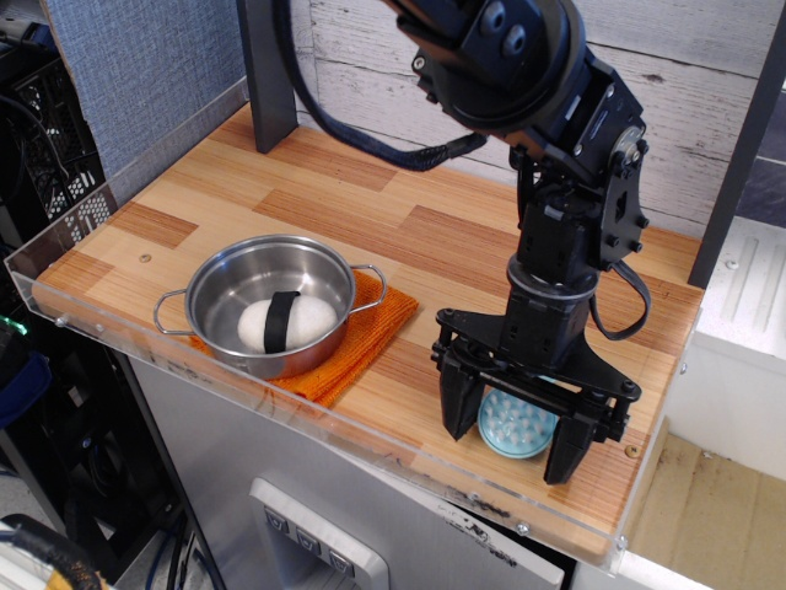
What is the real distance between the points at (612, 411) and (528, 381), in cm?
4.2
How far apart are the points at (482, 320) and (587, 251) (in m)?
0.077
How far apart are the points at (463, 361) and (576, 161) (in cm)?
13.6
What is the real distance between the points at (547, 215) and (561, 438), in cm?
11.0
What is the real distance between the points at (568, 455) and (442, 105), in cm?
18.0
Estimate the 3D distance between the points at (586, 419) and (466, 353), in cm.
6.7
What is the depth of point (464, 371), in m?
0.368
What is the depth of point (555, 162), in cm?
27.0
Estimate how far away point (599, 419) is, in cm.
34.6
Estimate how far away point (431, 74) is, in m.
0.253
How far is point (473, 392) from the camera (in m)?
0.389
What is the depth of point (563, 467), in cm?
36.1
